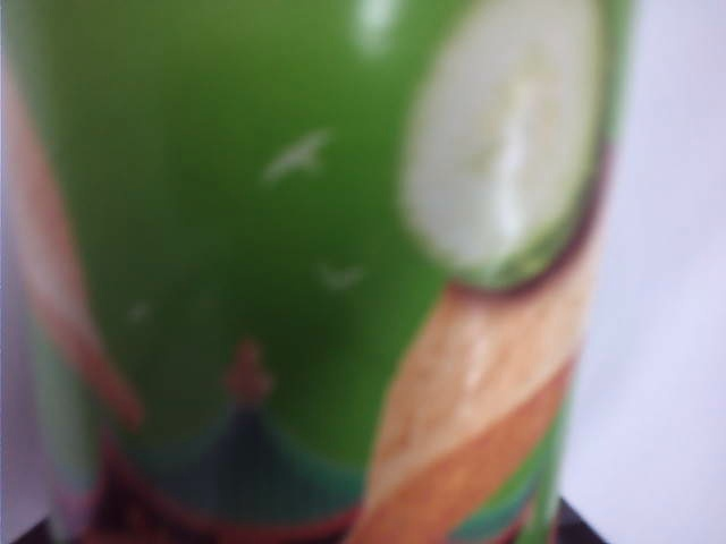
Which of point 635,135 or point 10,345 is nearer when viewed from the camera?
point 10,345

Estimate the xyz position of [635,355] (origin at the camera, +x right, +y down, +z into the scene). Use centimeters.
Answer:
(6.8, 2.1, 13.3)

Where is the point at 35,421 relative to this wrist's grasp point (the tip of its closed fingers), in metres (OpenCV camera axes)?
(-0.056, -0.009, 0.006)

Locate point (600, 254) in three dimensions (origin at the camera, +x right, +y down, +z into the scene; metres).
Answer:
(0.054, -0.004, 0.122)

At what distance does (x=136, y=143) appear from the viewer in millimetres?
84

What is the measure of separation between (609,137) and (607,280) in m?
0.034

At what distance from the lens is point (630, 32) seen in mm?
110

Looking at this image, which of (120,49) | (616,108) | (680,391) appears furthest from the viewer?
(680,391)

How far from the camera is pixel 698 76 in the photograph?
0.118m

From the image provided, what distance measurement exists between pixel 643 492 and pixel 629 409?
28mm

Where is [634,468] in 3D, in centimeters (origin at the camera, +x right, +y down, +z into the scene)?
(7.2, 5.4, 14.3)

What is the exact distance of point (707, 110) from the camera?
4.75 inches

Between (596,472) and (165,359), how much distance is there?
0.115m

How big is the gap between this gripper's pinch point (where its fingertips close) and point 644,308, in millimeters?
90

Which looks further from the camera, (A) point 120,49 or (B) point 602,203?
(B) point 602,203

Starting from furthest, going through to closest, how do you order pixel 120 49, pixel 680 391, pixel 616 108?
pixel 680 391 → pixel 616 108 → pixel 120 49

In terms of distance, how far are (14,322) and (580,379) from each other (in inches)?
4.88

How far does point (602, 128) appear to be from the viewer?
11.4 cm

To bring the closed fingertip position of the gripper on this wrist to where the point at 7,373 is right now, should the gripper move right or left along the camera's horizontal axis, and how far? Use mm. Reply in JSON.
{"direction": "left", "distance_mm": 59}

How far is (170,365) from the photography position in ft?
0.294

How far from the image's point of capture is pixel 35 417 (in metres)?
0.101

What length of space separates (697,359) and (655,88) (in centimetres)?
7.2

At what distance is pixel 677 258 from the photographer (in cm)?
12.9

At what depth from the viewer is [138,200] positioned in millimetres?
86

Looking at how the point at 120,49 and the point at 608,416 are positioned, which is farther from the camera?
the point at 608,416
